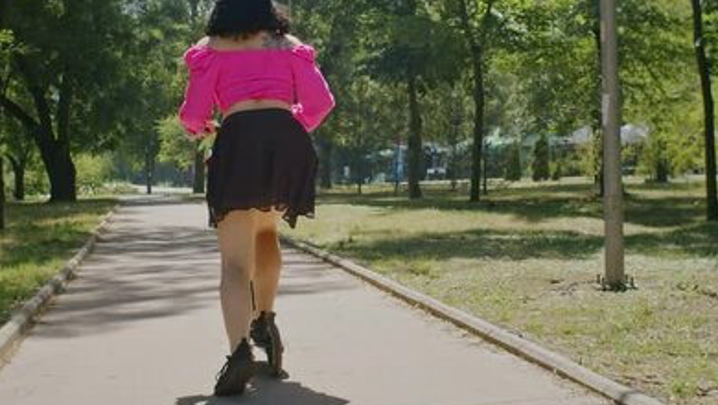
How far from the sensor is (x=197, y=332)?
9.00 metres

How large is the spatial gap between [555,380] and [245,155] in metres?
2.23

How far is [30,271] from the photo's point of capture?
43.6 feet

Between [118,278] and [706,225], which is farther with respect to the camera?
[706,225]

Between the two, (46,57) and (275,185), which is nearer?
(275,185)

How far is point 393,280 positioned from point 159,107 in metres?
39.6

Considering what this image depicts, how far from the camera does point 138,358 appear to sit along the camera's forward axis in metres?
7.82

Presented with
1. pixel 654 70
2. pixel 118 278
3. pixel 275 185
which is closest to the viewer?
pixel 275 185

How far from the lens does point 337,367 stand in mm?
7308

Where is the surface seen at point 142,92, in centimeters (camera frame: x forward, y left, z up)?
(4267, 785, 397)

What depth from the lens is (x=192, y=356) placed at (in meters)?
7.84

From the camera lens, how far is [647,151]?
43.3 metres

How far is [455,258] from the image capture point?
1460cm

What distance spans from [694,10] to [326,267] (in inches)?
451

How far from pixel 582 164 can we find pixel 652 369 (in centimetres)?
3645

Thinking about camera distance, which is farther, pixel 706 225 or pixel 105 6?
pixel 105 6

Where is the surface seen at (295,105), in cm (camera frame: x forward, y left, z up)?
(644, 35, 53)

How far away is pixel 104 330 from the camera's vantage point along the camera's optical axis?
9.22 metres

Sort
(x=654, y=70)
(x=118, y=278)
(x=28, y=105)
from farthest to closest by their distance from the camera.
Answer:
1. (x=28, y=105)
2. (x=654, y=70)
3. (x=118, y=278)

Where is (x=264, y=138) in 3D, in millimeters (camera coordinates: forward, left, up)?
(6156, 494, 331)

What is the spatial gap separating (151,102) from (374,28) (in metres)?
13.9

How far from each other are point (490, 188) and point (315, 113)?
4614cm

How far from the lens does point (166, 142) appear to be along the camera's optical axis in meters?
72.5
